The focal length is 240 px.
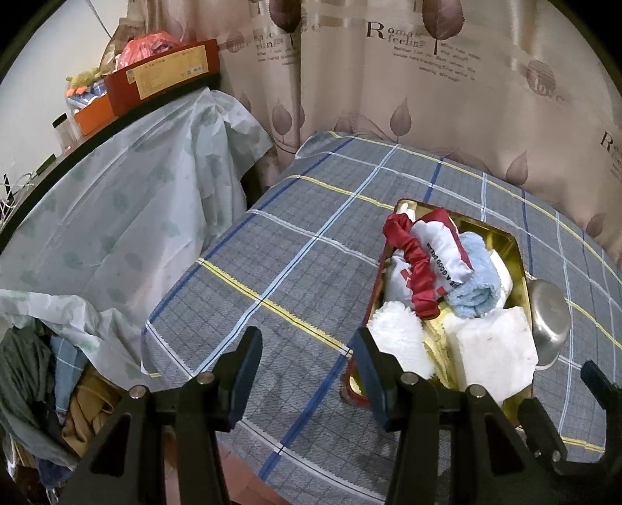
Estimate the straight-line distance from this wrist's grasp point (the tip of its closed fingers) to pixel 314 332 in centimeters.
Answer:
9.7

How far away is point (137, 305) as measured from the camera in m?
0.583

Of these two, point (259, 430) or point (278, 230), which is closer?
point (259, 430)

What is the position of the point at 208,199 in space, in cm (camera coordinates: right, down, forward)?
(-31.0, -21.3, 68.7)

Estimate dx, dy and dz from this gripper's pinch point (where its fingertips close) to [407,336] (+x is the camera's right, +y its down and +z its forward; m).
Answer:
(0.071, 0.014, 0.024)

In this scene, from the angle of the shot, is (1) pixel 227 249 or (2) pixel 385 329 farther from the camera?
(1) pixel 227 249

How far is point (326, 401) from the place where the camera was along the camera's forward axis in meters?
0.180

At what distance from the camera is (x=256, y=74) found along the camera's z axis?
1.590 ft

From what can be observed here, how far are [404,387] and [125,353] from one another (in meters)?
0.721

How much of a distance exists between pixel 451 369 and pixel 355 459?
0.108 m

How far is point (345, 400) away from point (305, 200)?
0.903ft

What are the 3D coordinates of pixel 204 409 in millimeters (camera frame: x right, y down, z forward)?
(-33, 45, 61)

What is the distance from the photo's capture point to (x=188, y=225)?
0.616 metres

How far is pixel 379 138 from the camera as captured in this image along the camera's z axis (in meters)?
0.492

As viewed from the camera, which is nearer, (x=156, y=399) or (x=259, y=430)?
(x=156, y=399)

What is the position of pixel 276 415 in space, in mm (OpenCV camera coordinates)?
(-26, 124, 172)

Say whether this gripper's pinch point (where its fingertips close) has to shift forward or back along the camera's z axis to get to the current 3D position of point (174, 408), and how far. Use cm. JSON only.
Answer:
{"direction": "back", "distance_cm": 6.7}

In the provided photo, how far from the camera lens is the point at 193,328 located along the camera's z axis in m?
0.230

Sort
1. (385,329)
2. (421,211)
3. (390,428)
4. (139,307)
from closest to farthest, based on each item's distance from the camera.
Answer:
(390,428) < (385,329) < (421,211) < (139,307)

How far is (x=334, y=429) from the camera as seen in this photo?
6.44 inches

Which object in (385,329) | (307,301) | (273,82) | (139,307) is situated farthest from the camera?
(139,307)

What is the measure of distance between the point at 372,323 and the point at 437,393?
88 mm

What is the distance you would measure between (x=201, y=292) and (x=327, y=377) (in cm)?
17.0

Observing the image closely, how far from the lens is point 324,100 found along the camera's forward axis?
43.2cm

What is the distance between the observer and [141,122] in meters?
0.409

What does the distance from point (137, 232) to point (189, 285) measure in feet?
1.436

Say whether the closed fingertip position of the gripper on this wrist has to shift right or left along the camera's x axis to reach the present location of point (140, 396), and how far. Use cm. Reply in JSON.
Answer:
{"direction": "left", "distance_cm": 5.8}
